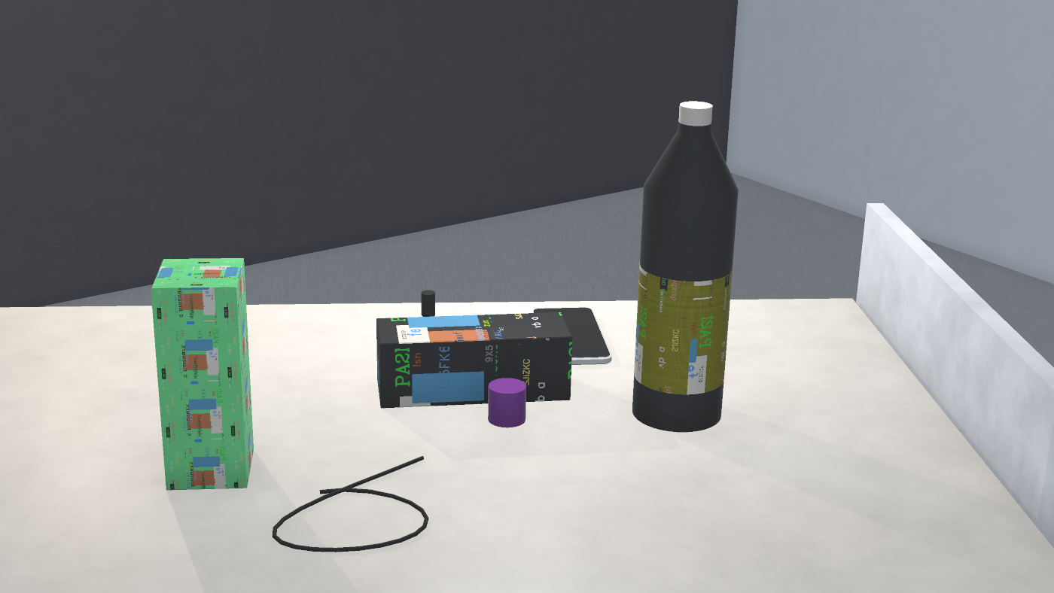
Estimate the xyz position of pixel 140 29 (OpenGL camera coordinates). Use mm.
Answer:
(-977, 674, -3686)

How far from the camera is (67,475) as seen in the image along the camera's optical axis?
1299 millimetres

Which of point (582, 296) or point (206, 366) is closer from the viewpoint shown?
point (206, 366)

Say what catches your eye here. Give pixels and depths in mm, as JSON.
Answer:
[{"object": "cylinder", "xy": [507, 402], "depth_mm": 1397}, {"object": "bottle", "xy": [685, 280], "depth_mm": 1350}]

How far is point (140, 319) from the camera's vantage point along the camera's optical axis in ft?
5.397

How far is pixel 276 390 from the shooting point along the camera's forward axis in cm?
147.6

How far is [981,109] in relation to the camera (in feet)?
13.629

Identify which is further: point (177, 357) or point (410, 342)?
point (410, 342)

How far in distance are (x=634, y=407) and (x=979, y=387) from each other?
330 mm

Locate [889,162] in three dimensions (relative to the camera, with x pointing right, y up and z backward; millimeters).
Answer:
(1110, 409, -4467)

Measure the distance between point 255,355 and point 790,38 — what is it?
346.2 centimetres

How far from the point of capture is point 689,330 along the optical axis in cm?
136.7

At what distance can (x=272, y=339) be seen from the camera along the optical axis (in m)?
1.598

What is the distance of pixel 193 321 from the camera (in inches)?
48.13

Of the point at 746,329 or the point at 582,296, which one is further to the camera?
the point at 582,296

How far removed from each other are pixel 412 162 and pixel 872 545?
3200 millimetres

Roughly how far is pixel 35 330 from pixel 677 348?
72.2 centimetres

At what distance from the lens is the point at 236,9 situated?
3821 mm
